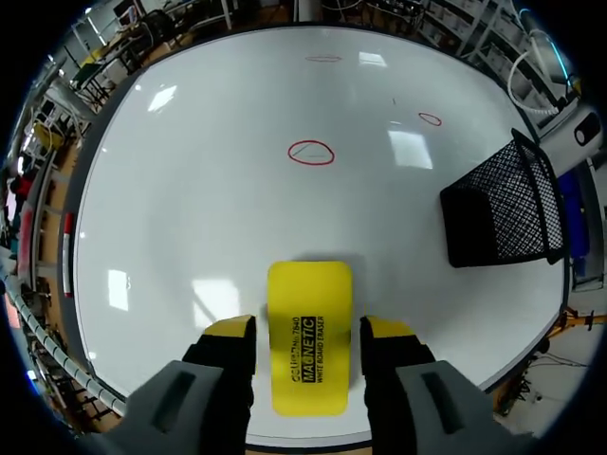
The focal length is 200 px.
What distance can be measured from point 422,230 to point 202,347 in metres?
0.166

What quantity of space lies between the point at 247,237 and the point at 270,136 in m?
0.092

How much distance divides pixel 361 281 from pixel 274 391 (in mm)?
95

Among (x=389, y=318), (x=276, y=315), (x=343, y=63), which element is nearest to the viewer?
(x=276, y=315)

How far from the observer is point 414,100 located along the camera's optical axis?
0.176 m

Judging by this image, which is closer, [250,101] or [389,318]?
[389,318]

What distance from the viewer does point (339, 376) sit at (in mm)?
98

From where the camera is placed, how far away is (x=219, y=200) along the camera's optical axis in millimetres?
149

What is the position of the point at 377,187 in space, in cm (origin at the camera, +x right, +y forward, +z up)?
(5.6, 15.1, 3.6)

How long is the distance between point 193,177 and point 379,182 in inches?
6.36

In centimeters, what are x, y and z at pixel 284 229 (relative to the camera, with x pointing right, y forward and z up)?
(-1.8, 14.4, 0.1)

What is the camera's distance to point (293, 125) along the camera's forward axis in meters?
0.163

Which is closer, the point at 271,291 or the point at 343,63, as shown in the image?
the point at 271,291

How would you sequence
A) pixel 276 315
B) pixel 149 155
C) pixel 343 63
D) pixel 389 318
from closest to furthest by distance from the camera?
1. pixel 276 315
2. pixel 389 318
3. pixel 149 155
4. pixel 343 63

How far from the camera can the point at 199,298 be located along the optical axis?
13.3cm

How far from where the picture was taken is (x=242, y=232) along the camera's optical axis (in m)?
0.144

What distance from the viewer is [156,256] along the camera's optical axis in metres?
0.139

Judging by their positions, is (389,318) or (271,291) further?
(389,318)

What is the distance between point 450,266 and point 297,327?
0.444 ft

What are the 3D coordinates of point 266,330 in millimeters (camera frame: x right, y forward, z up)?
(-30, 129, -71)

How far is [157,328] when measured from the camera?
12.6cm

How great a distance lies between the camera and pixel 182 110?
0.172 meters

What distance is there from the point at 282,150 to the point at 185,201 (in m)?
0.095
